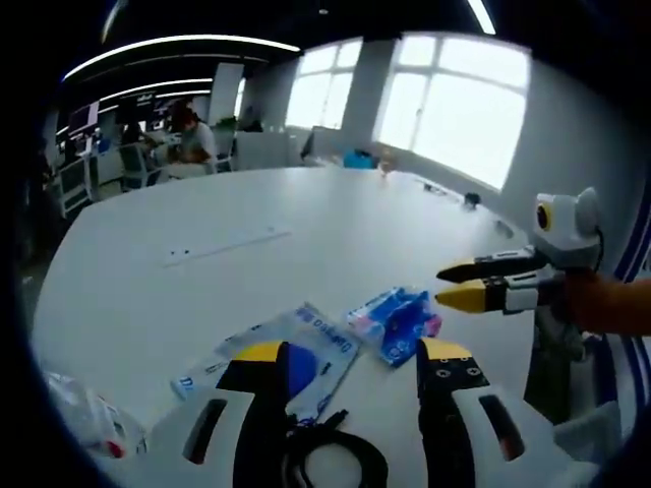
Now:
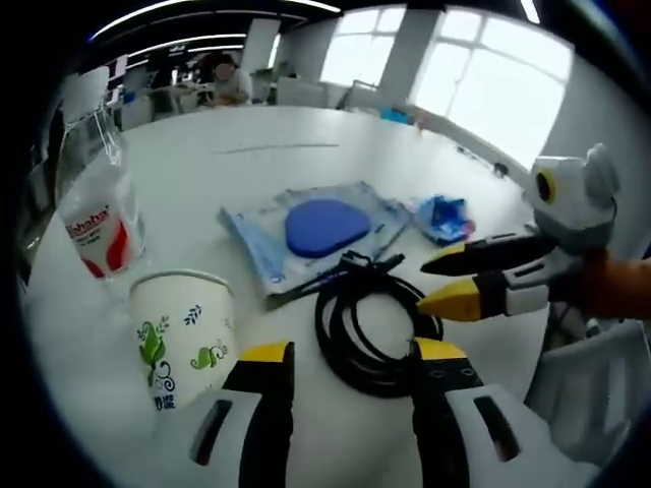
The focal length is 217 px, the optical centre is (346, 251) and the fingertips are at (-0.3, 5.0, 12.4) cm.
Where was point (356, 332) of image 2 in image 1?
[307, 486]
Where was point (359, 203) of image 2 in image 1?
[303, 338]
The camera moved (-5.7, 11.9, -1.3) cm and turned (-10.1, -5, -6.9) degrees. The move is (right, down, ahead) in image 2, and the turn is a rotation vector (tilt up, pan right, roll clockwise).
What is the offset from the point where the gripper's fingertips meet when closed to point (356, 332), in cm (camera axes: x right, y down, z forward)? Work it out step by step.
Same point in image 1: (307, 486)
Lens distortion: too large to triangulate
Estimated depth ≈ 15.2 cm
Right of the camera ≈ 0.7 cm
Down from the camera ≈ 6.0 cm
Offset = (right, down, depth) − fingertips = (0.7, 6.0, 15.2) − (-0.3, 5.0, 12.4) = (1.0, 1.0, 2.8) cm
Between the fingers? no
